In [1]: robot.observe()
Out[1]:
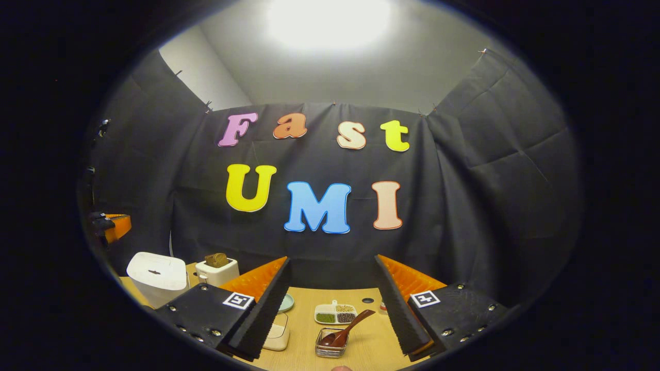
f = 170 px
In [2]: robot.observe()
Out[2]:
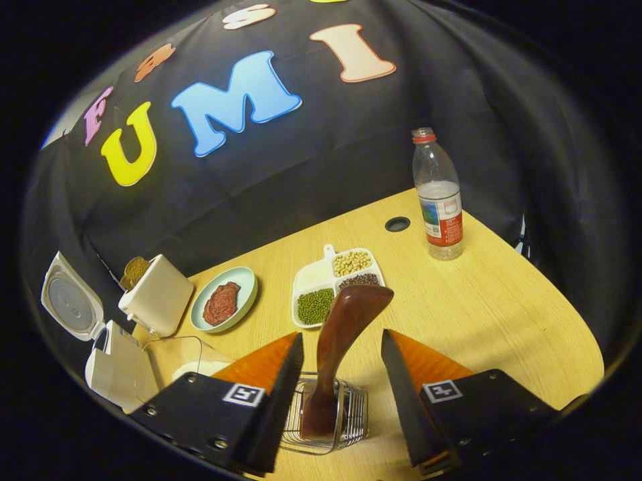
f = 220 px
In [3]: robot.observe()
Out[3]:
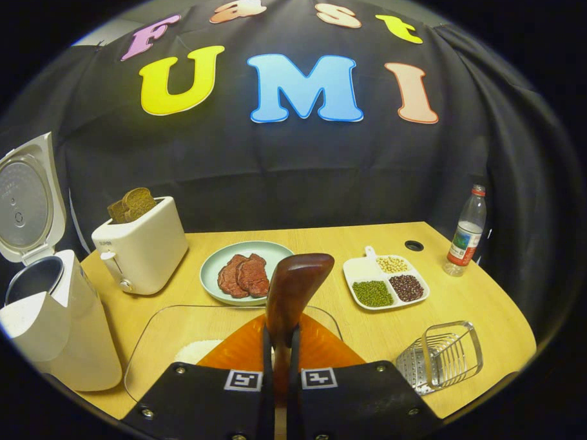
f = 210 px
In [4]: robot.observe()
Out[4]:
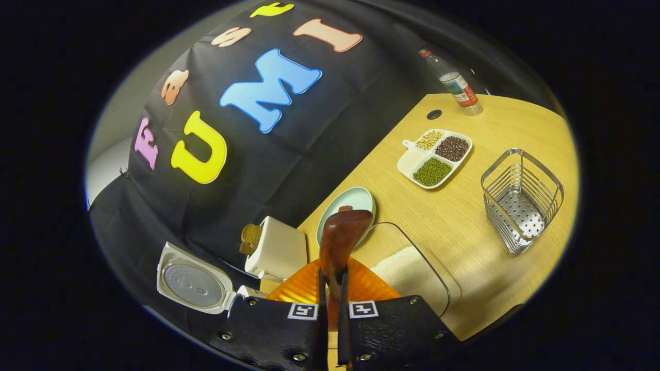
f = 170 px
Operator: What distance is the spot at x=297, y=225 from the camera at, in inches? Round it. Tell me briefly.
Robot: Its depth is about 31 in.
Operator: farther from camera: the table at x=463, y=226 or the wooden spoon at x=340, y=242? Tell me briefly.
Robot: The table lies farther out.
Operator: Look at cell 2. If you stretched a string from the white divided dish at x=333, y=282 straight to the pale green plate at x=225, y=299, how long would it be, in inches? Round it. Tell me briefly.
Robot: Around 10 in, point to point.
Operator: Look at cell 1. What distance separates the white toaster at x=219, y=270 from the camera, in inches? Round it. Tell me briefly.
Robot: About 18 in from the camera.
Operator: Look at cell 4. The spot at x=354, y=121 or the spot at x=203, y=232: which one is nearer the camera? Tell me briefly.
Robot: The spot at x=354, y=121 is in front.
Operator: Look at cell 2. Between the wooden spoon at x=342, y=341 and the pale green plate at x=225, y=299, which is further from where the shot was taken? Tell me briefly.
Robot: That's the pale green plate.
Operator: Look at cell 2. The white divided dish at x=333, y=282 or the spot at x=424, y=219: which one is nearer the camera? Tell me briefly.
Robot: the spot at x=424, y=219
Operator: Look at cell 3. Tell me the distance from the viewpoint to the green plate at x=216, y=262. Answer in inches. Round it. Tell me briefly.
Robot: Its depth is about 17 in.
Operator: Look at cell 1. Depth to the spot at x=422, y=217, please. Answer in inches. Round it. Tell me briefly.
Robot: Looks like 32 in.
